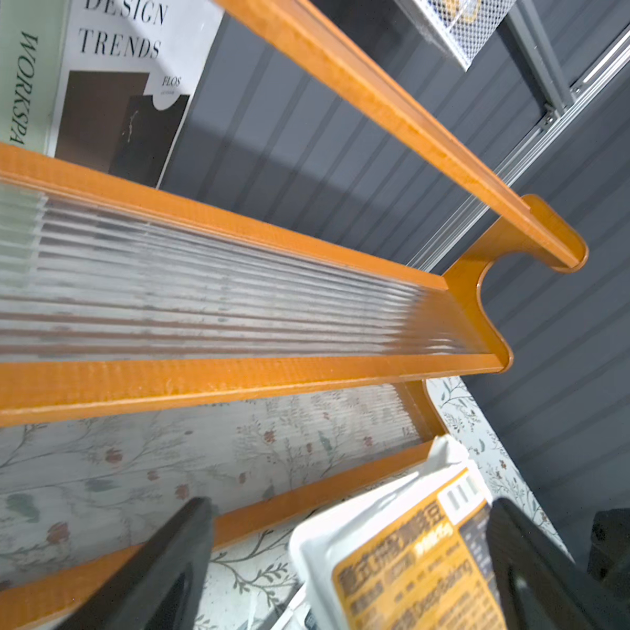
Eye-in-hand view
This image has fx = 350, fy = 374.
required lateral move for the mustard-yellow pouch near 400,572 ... right
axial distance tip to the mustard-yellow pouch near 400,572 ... 0.010 m
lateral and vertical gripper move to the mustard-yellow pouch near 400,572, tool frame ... right 0.018 m, down 0.043 m
